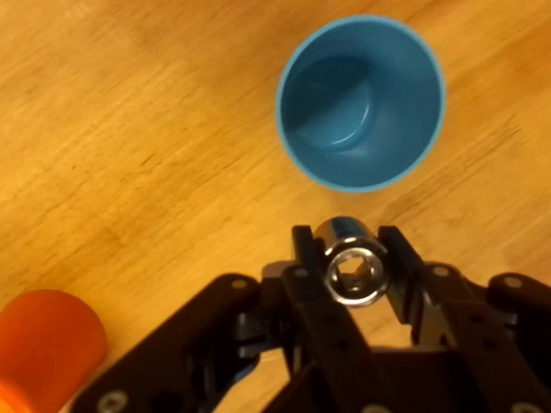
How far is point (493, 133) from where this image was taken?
280mm

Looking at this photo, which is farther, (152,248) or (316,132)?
(152,248)

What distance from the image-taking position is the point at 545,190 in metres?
0.29

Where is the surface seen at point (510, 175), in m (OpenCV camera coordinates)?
(0.160, -0.021, 0.288)

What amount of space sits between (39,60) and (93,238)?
0.12 m

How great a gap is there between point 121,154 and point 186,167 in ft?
0.14

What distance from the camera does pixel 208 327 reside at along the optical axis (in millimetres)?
99

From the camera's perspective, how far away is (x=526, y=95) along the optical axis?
275 mm

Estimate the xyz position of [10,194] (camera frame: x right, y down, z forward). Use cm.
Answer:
(-17.6, -0.8, 27.9)

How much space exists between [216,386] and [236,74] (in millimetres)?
205

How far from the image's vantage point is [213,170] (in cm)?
28.0

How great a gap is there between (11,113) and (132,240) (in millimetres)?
109

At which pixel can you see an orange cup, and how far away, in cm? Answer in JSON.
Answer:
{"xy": [31, 350], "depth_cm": 24.5}

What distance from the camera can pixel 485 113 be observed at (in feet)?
0.91

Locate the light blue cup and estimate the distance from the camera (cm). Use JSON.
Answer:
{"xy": [404, 124], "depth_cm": 22.2}

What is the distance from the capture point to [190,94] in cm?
26.7

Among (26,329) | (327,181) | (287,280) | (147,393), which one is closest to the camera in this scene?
(147,393)

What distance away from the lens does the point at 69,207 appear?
11.13 inches

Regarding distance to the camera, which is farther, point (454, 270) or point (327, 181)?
point (327, 181)
